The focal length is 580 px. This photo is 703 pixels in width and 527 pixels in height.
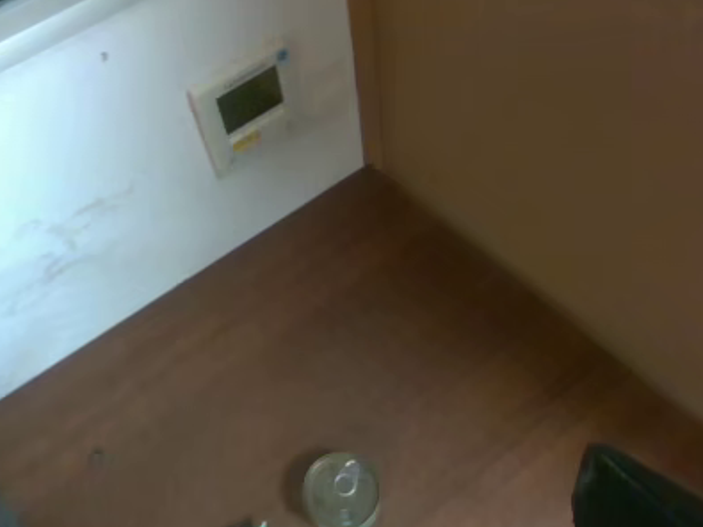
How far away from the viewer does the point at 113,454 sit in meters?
0.630

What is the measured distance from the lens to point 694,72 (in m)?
0.419

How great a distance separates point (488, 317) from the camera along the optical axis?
71.0 centimetres

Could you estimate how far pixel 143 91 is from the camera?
1.796 feet

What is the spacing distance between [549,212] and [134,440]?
519mm

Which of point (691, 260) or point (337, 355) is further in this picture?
point (337, 355)

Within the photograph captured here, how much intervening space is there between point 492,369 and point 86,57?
1.728 ft

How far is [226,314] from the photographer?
734 millimetres

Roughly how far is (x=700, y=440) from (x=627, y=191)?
27.5cm

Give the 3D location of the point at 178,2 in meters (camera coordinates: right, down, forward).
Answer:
(-0.159, -0.240, 0.514)

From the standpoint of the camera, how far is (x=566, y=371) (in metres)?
0.664

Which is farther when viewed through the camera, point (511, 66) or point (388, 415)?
point (388, 415)

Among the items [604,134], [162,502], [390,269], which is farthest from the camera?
[390,269]

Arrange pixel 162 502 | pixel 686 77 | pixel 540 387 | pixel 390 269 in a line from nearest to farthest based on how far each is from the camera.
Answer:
pixel 686 77 → pixel 162 502 → pixel 540 387 → pixel 390 269

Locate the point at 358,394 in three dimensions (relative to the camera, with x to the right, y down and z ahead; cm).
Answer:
(0.6, 14.8, 66.0)

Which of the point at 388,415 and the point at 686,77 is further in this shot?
the point at 388,415

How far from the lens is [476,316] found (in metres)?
0.713

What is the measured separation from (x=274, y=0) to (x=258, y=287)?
35.0 cm

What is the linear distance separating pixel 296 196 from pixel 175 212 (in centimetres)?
19.2

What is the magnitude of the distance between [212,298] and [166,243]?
99 mm

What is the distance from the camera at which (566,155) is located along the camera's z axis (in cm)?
55.6

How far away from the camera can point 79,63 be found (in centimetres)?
48.7

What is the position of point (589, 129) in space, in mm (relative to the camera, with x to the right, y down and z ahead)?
(202, -115, 518)
